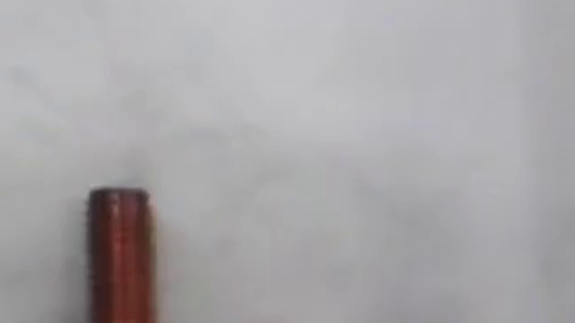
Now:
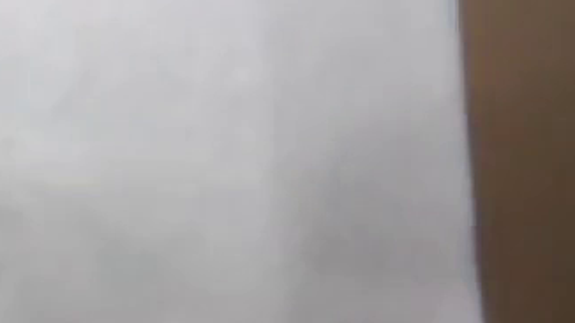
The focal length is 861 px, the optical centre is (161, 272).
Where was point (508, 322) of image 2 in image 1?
out of view
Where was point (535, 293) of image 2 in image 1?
out of view
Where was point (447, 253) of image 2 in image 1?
out of view
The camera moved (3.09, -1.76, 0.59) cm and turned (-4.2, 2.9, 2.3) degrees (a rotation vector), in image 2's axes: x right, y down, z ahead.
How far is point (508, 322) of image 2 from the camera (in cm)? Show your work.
Same point in image 1: out of view, so can't triangulate
Estimated depth ≈ 11.6 cm
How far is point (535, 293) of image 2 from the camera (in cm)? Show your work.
Same point in image 1: out of view, so can't triangulate
Estimated depth ≈ 10.7 cm
